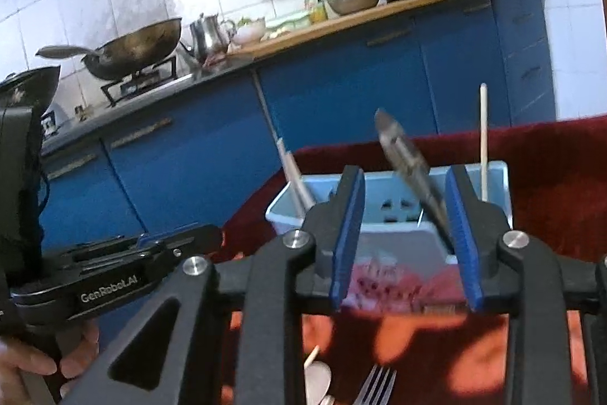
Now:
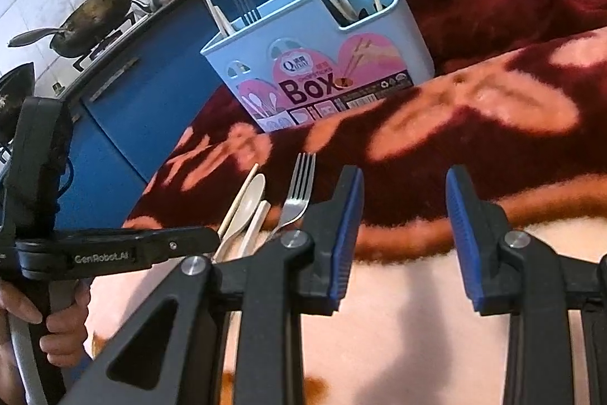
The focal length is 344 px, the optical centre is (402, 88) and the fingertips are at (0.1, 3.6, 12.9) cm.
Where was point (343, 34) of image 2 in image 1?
[445, 265]
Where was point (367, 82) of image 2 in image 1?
[453, 300]
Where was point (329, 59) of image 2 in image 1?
[421, 278]
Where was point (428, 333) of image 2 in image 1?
out of view
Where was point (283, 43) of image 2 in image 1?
[375, 254]
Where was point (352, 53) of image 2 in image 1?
[447, 277]
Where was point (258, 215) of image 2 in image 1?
out of view
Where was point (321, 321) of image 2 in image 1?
out of view
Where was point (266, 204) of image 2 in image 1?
[330, 399]
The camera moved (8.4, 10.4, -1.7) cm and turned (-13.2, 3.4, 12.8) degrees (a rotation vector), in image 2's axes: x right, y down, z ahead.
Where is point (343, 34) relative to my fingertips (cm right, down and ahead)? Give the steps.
Match in image 1: (445, 265)
Lens distortion: too large to triangulate
Depth ≈ 26.0 cm
Right of the camera = (x − centre x) × depth ÷ focal length = (343 − 402) × 26.0 ÷ 344 = -4.5 cm
Down from the camera = (y − centre y) × depth ÷ focal length = (34 − 88) × 26.0 ÷ 344 = -4.1 cm
Offset = (right, down, depth) − fingertips = (-4.5, -4.1, 26.0) − (0.1, 3.6, 12.9) = (-4.6, -7.7, 13.1) cm
If I closed now, would that point be between the fingertips? no
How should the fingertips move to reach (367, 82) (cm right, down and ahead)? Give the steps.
Match in image 1: (453, 300)
Lens distortion: too large to triangulate
Depth ≈ 28.4 cm
Right of the camera = (x − centre x) × depth ÷ focal length = (367 − 402) × 28.4 ÷ 344 = -2.9 cm
Down from the camera = (y − centre y) × depth ÷ focal length = (82 − 88) × 28.4 ÷ 344 = -0.5 cm
Offset = (right, down, depth) − fingertips = (-2.9, -0.5, 28.4) − (0.1, 3.6, 12.9) = (-3.0, -4.1, 15.5) cm
If I closed now, would that point be between the fingertips? no
